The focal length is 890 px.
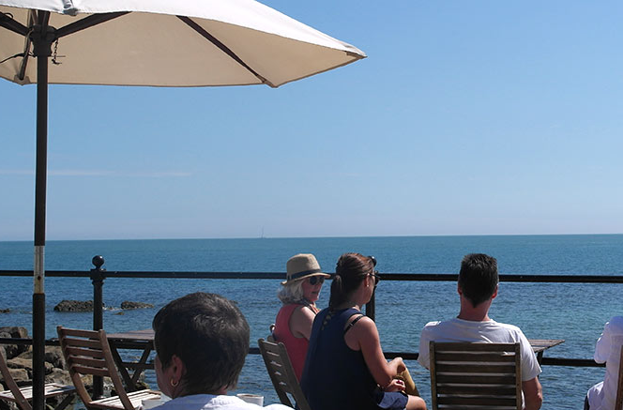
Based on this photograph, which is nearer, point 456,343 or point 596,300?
point 456,343

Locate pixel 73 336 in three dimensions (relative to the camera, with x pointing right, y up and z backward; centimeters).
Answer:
(-139, -77, -527)

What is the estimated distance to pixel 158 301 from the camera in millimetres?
56897

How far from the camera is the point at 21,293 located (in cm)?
6864

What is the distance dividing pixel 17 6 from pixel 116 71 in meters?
2.30

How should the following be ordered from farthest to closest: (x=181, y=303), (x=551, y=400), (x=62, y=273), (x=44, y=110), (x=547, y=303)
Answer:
(x=547, y=303), (x=551, y=400), (x=62, y=273), (x=44, y=110), (x=181, y=303)

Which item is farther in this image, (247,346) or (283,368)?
(283,368)

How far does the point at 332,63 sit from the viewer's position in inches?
163

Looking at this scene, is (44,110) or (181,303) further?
(44,110)

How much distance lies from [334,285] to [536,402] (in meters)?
1.05

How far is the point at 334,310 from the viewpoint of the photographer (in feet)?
13.6

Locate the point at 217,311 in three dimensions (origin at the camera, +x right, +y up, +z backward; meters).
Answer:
(-0.23, -0.26, -2.15)

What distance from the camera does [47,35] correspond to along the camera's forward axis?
3.84 metres

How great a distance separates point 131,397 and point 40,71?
6.41ft

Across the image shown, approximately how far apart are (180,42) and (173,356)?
8.88ft

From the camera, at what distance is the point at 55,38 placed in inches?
152

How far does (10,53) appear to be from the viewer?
478 centimetres

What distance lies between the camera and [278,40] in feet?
13.5

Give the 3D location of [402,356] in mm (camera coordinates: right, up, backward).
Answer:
(574, -956, -5660)

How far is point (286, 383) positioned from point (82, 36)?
6.86 feet

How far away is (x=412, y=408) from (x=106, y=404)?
5.39ft

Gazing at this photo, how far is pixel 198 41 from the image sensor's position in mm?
4558

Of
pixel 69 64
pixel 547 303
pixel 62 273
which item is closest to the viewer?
pixel 69 64
